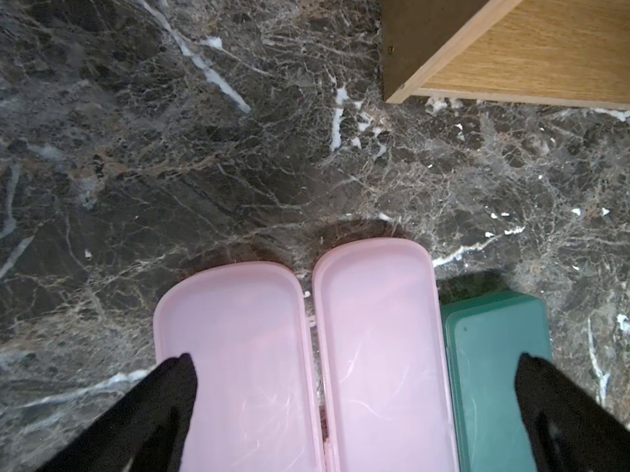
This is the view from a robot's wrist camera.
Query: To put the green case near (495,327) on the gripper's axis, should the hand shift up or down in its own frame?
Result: down
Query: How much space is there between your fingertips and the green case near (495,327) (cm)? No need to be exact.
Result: 13
